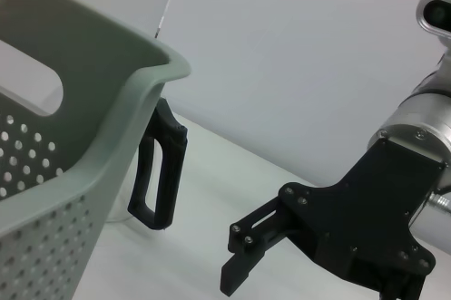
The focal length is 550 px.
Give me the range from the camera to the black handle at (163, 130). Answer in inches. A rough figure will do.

17 inches.

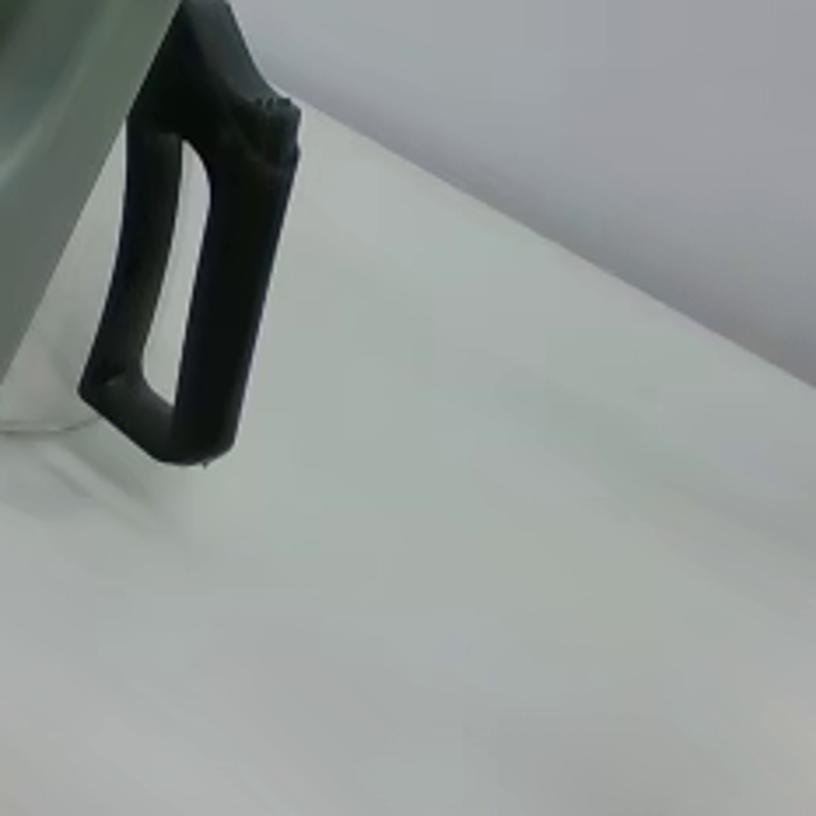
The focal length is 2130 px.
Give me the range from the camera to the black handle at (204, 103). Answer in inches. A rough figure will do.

19 inches.

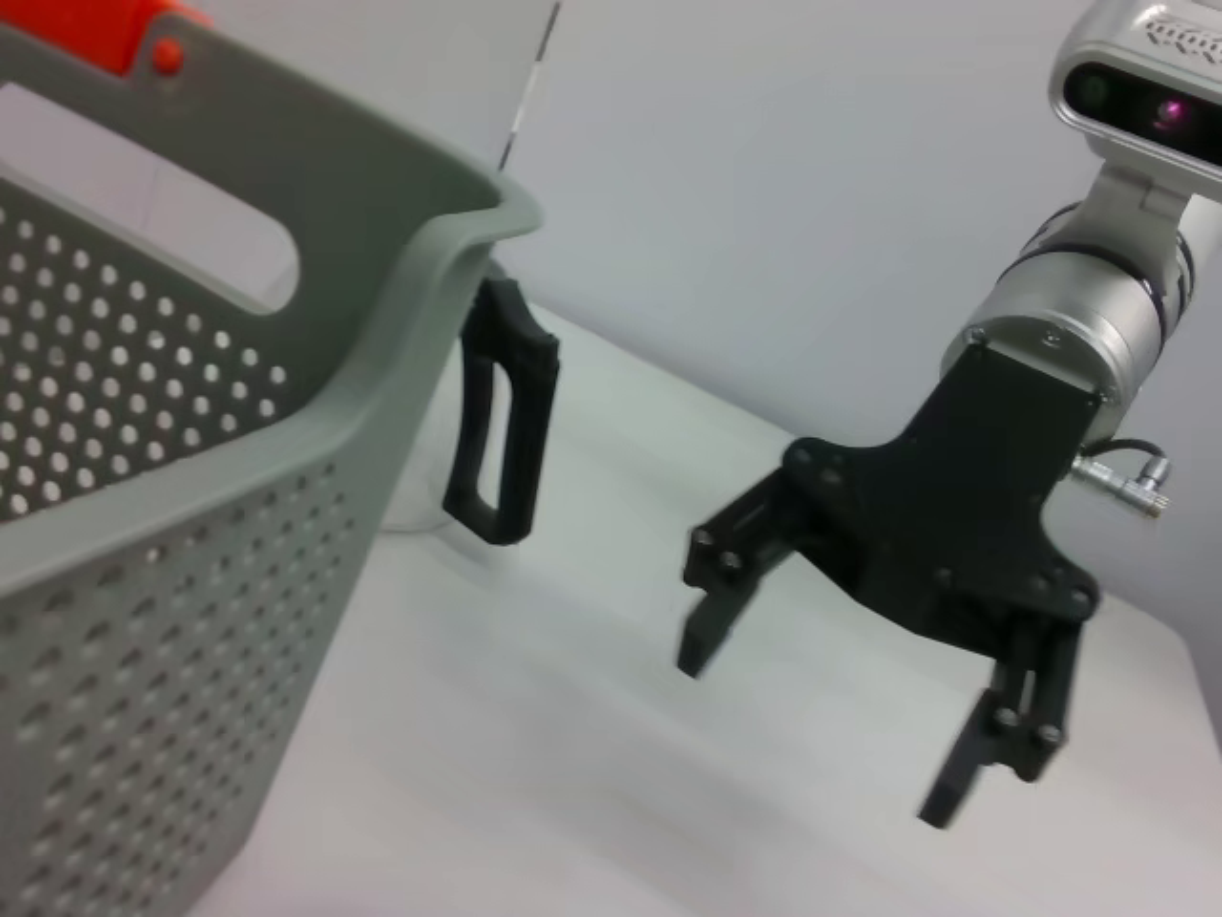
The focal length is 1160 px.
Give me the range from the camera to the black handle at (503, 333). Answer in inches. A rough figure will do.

18 inches.

